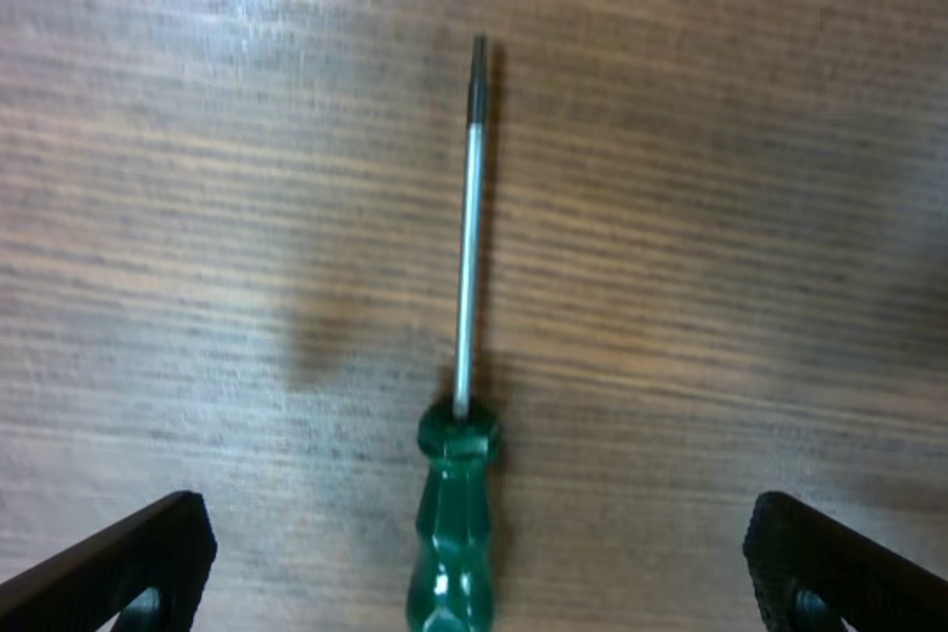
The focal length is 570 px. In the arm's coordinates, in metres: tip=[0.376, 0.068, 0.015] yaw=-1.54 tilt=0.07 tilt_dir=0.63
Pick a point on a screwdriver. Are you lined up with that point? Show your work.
Screwdriver: at (450, 606)
Where the gripper would land: (482, 468)
Error right in the picture: about -0.006 m
Error up in the picture: about -0.033 m
Picture right, in the arm's axes = (cos(yaw), sin(yaw)) = (cos(-1.54), sin(-1.54)) = (0.031, -1.000)
Picture up, in the arm's axes = (-sin(yaw), cos(yaw)) = (1.000, 0.031)
Move = error right * picture right + error up * picture up = -0.006 * (0.031, -1.000) + (-0.033) * (1.000, 0.031) = (-0.033, 0.005) m
New position = tip + move = (0.376, 0.068) + (-0.033, 0.005) = (0.343, 0.073) m
Distance to move = sqrt((-0.033)^2 + 0.005^2) = 0.033 m
Lined up (within 0.02 m)? 0.033 >= 0.02, so no
